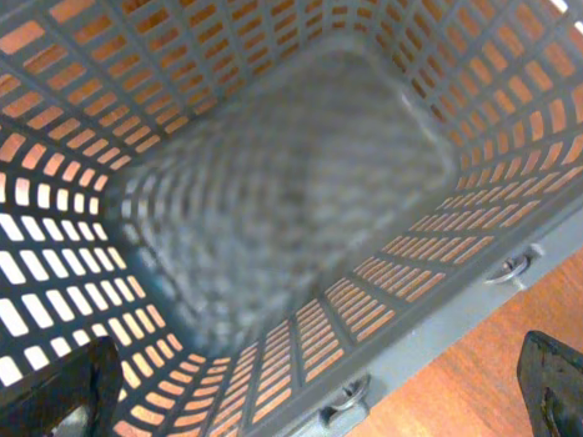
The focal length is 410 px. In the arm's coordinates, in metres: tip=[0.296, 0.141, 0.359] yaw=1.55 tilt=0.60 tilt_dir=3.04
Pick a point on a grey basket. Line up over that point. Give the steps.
Grey basket: at (260, 179)
Going straight down, the gripper lands at: (305, 290)
Gap right in the image ≈ -0.052 m
Gap up in the image ≈ 0.121 m
Image right, in the arm's axes = (cos(yaw), sin(yaw)) = (cos(1.55), sin(1.55)) = (0.021, 1.000)
Image up, in the arm's axes = (-sin(yaw), cos(yaw)) = (-1.000, 0.021)
Move = gap right · image right + gap up · image up = -0.052 · (0.021, 1.000) + 0.121 · (-1.000, 0.021) = (-0.122, -0.049) m
Target = tip + move = (0.296, 0.141) + (-0.122, -0.049) = (0.174, 0.092) m
Length of the move = √((-0.122)² + (-0.049)²) = 0.131 m
Lined up to begin with (within 0.02 m)? 0.131 ≥ 0.02, so no
